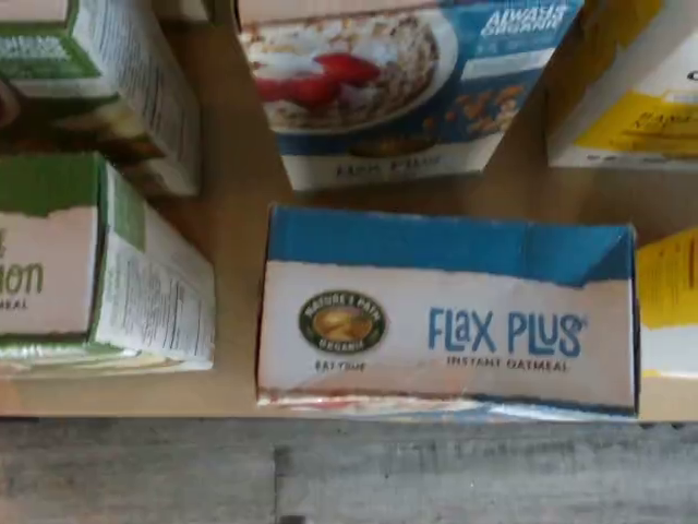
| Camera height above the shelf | 414 mm. |
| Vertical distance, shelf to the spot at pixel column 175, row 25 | 0 mm. |
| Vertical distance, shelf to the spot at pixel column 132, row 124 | 121 mm. |
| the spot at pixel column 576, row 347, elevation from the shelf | 198 mm. |
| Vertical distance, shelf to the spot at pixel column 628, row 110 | 102 mm. |
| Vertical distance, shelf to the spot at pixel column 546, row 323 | 197 mm. |
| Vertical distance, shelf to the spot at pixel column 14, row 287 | 201 mm. |
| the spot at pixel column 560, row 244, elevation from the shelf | 197 mm. |
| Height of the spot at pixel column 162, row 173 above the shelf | 53 mm. |
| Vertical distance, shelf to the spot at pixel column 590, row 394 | 200 mm. |
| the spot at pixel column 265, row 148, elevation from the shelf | 0 mm. |
